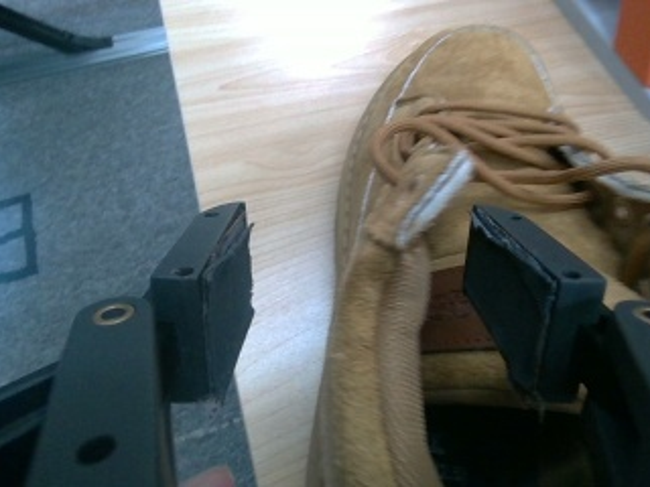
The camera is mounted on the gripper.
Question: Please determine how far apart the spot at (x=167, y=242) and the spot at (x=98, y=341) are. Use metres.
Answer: Straight-line distance, the spot at (x=167, y=242) to the spot at (x=98, y=341): 0.901m.

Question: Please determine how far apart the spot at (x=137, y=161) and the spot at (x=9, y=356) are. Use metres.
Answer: Straight-line distance, the spot at (x=137, y=161) to the spot at (x=9, y=356): 0.462m.

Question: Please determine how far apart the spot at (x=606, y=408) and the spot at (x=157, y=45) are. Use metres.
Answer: Straight-line distance, the spot at (x=606, y=408) to the spot at (x=157, y=45): 1.285m.

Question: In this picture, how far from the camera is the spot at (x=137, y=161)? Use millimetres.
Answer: Looking through the camera, the spot at (x=137, y=161) is about 995mm away.

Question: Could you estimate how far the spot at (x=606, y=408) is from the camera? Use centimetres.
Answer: The camera is separated from the spot at (x=606, y=408) by 7.0cm.

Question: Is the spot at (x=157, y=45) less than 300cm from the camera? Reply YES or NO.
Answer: YES

